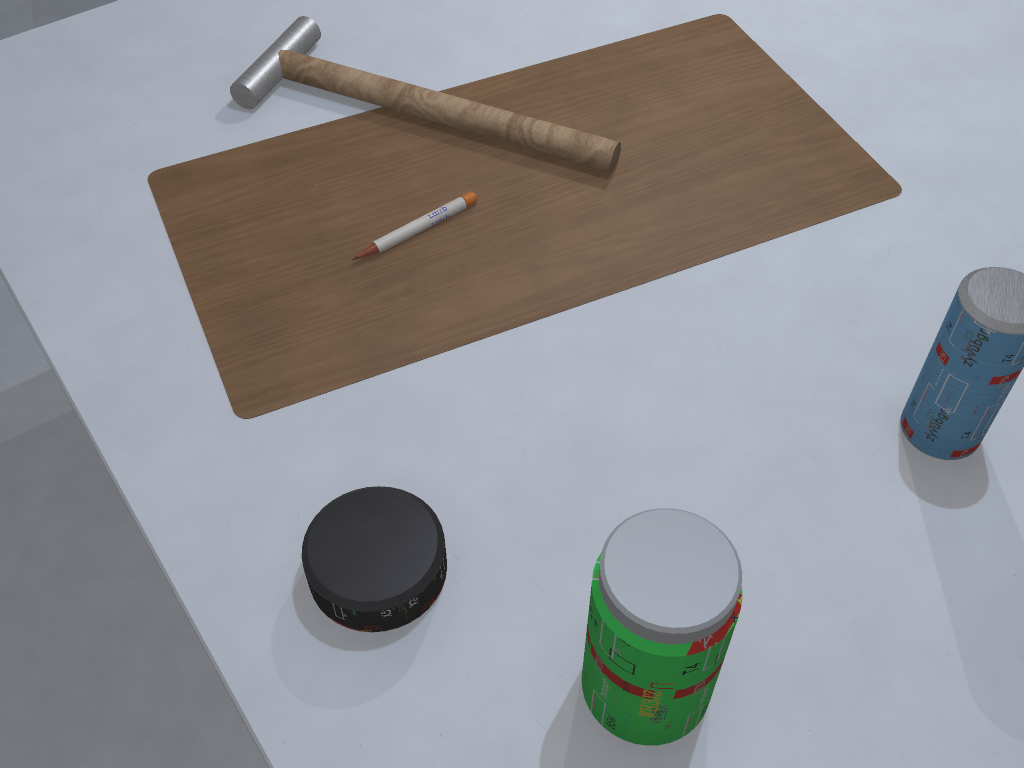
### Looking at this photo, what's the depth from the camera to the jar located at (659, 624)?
50.3 centimetres

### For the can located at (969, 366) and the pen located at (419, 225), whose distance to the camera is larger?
the pen

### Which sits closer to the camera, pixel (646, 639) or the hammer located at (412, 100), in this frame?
pixel (646, 639)

